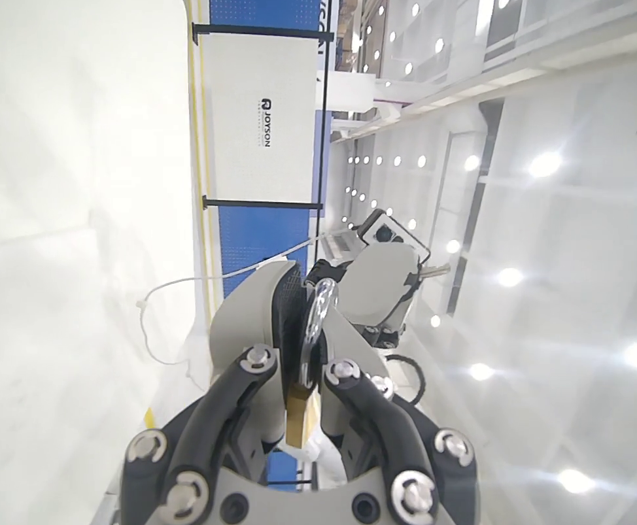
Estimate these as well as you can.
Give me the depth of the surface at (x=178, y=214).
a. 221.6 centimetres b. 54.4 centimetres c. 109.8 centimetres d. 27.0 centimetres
b.
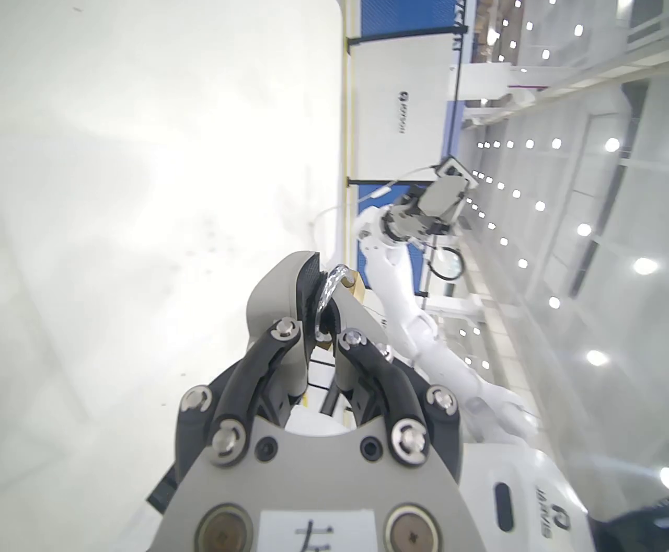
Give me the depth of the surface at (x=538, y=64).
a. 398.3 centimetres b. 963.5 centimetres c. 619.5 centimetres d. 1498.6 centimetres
c.
